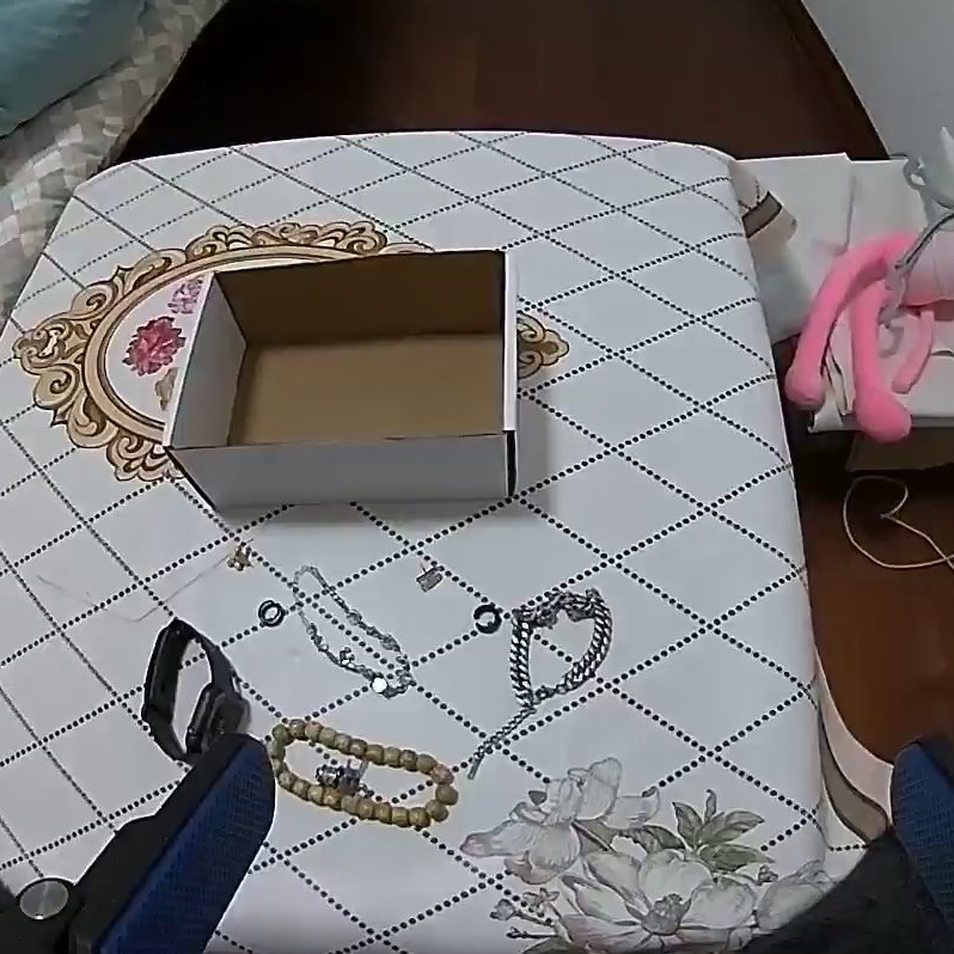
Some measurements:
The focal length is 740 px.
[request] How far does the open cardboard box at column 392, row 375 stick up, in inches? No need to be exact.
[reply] 3 inches
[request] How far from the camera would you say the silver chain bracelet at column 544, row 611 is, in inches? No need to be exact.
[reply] 15 inches
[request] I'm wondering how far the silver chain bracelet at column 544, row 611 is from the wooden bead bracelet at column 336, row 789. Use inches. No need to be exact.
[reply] 5 inches
